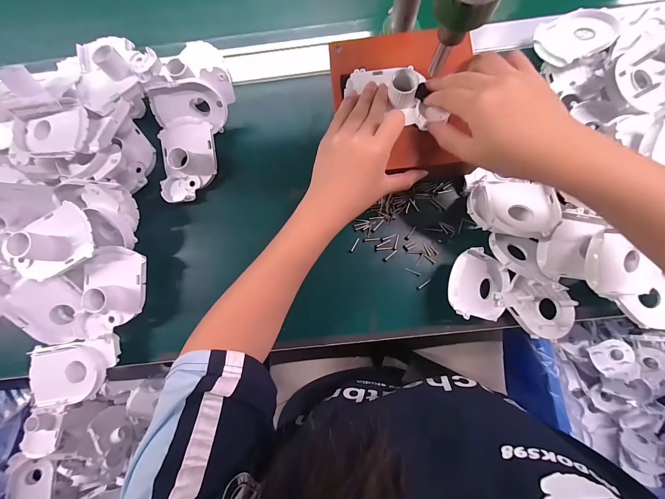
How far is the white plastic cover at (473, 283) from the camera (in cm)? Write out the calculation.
Edges: (481, 247), (481, 318)
Real size ~ 7.9 cm
Apparent size = 318 - 247 = 71 px
Focal length ~ 290 px
Depth = focal length * real size / apparent size = 290 * 7.9 / 71 = 32.3 cm
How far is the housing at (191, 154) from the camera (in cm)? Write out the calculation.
Edges: (187, 117), (187, 201)
Real size ~ 10.5 cm
Apparent size = 201 - 117 = 84 px
Depth = focal length * real size / apparent size = 290 * 10.5 / 84 = 36.2 cm
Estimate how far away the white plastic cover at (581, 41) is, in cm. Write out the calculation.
Edges: (536, 52), (617, 18)
Real size ~ 10.9 cm
Apparent size = sqrt((617 - 536)**2 + (52 - 18)**2) = 88 px
Depth = focal length * real size / apparent size = 290 * 10.9 / 88 = 35.9 cm
